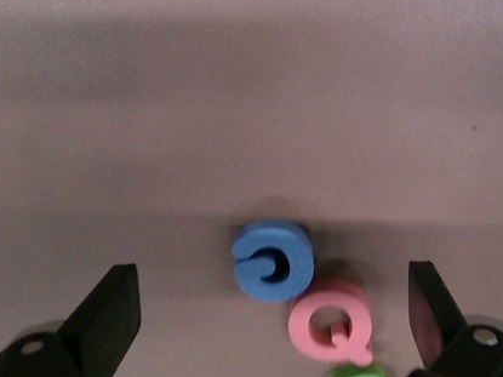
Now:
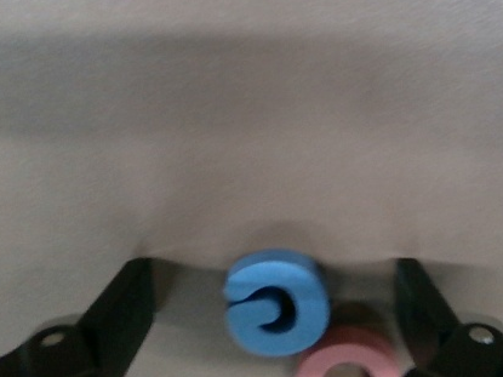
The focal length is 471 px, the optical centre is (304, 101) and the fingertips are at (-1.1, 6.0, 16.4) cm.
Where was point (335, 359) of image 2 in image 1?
[320, 302]
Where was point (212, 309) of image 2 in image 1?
[215, 253]
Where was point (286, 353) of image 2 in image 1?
[282, 298]
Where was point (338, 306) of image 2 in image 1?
[322, 260]
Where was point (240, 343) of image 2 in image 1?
[245, 291]
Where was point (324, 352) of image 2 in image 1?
[311, 296]
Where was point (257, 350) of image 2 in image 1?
[259, 297]
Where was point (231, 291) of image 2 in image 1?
[237, 251]
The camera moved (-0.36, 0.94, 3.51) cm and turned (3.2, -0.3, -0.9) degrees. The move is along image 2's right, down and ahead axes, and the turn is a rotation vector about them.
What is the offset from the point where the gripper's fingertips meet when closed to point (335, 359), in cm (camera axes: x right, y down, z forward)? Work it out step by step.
Match in image 1: (320, 302)
Lens distortion: small
Corrected for the turn = (320, 302) rotated by (-3.2, 0.3, 0.9) degrees = (319, 334)
Disparity in y = 334 - 359 = -25 px
Pixels from centre = 334 - 101 = 233 px
Depth = (focal length * move down - pixels from centre * move ahead) / disparity = (471 * 0.94 - 233 * 3.51) / (-25) = (442.74 - 817.83) / (-25) = -375.09 / (-25) = 15.0 cm
Right of the camera = (x - centre x) * depth / focal length = (335 - 304) * 15.0 / 471 = 1.0 cm
Down from the camera = (y - centre y) * depth / focal length = (359 - 101) * 15.0 / 471 = 8.2 cm
From the fingertips = (right, down, depth) - fingertips = (1.0, 8.2, 15.0) - (-1.1, 6.0, 16.4) = (2.1, 2.2, -1.4) cm
Between the fingers? no
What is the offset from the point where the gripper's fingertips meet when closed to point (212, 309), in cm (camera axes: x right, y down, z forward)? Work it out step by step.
Match in image 1: (215, 253)
Lens distortion: too large to triangulate
Depth: about 15.0 cm
Right of the camera = (x - centre x) * depth / focal length = (212 - 304) * 15.0 / 471 = -2.9 cm
Down from the camera = (y - centre y) * depth / focal length = (309 - 101) * 15.0 / 471 = 6.6 cm
From the fingertips = (right, down, depth) - fingertips = (-2.9, 6.6, 15.0) - (-1.1, 6.0, 16.4) = (-1.8, 0.6, -1.4) cm
Between the fingers? yes
